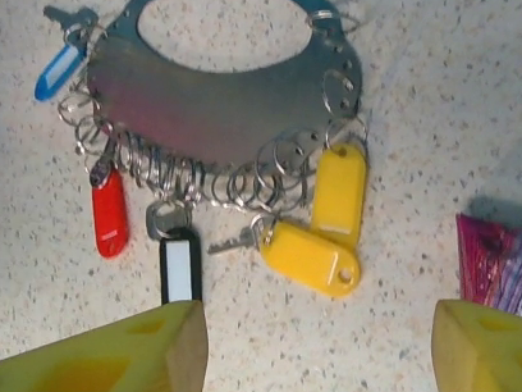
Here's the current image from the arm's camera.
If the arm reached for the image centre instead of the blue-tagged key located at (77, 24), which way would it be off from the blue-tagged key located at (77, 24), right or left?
right
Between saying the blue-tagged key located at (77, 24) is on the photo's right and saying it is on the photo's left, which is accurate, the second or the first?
the second
